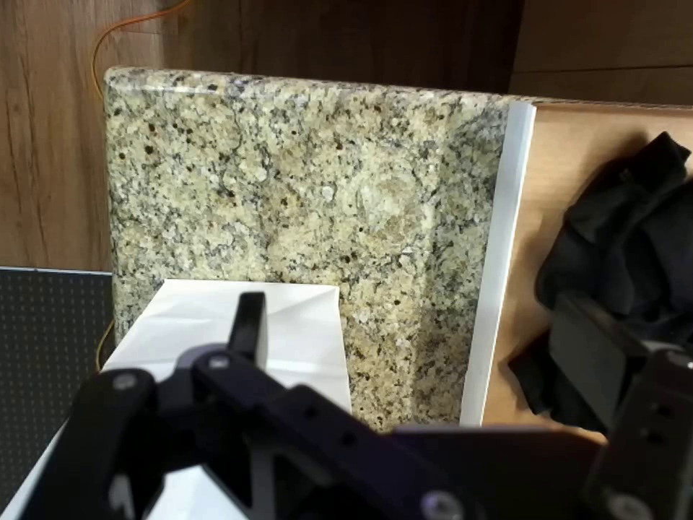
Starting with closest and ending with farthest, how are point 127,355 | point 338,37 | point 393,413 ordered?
point 127,355, point 393,413, point 338,37

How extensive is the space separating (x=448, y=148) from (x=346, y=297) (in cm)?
14.9

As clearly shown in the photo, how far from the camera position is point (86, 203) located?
1.227 metres

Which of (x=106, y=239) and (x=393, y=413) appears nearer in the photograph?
(x=393, y=413)

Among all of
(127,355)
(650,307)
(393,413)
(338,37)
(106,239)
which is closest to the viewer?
(127,355)

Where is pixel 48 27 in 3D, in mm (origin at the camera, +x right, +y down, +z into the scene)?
(-639, -497, 1098)

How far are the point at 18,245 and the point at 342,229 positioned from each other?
1.131 meters

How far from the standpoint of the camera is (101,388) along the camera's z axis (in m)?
0.102

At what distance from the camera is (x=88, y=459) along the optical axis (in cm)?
8.4

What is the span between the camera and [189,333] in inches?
13.95

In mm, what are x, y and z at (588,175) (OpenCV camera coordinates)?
(195, -69, 441)

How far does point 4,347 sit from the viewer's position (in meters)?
1.311

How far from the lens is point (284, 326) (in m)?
0.373

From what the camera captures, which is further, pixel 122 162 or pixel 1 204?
pixel 1 204

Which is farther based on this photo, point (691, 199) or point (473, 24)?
point (473, 24)

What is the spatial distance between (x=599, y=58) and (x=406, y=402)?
25.57 inches

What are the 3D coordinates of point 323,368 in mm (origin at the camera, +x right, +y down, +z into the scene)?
(-14, 67, 324)

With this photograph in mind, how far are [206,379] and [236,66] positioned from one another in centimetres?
117.3

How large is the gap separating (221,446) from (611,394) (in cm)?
9.5

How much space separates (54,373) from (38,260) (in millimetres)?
311

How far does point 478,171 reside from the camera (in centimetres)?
43.4

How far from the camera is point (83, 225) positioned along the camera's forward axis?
1244 mm

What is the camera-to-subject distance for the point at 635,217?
0.421m
